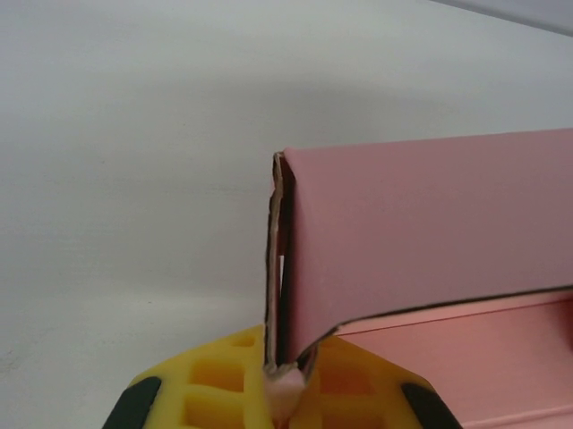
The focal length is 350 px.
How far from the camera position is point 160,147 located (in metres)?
0.253

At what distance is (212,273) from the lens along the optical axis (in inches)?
9.05

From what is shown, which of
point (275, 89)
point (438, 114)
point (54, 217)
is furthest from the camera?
point (438, 114)

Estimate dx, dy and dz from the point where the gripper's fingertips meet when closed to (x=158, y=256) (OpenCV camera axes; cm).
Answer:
(-8.2, -0.7, 13.1)

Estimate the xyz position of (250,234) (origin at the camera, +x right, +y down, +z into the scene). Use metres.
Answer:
(-0.023, 0.014, 0.247)

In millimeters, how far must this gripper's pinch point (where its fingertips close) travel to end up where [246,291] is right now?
142

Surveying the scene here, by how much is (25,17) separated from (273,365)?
32.6 cm

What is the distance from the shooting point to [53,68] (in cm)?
25.3

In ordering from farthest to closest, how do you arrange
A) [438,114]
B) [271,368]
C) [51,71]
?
1. [438,114]
2. [51,71]
3. [271,368]

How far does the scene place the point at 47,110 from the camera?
24.0 cm

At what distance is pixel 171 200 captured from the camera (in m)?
0.241

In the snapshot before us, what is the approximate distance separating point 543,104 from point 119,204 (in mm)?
466

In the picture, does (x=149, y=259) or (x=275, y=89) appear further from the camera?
(x=275, y=89)

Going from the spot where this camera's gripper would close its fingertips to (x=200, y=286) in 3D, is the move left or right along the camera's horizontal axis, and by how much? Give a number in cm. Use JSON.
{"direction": "left", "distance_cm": 5.5}

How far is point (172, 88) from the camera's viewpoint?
10.81 inches

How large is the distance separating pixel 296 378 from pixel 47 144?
244mm

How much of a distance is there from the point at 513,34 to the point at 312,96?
0.325 meters

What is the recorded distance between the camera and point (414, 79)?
35.9 centimetres

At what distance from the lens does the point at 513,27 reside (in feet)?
1.482

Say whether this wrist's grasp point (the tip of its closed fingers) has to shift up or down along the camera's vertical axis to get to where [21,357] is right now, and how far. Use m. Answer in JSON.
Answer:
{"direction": "down", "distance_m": 0.042}

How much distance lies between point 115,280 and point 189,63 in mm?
184

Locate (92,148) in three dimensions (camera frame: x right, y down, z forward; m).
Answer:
(-0.131, -0.045, 0.239)

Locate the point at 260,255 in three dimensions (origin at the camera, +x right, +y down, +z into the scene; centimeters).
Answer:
(-1.6, 2.8, 24.3)

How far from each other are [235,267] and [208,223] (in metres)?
0.036

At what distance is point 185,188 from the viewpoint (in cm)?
24.7

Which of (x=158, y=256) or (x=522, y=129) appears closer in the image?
(x=158, y=256)

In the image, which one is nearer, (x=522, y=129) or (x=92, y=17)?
(x=92, y=17)
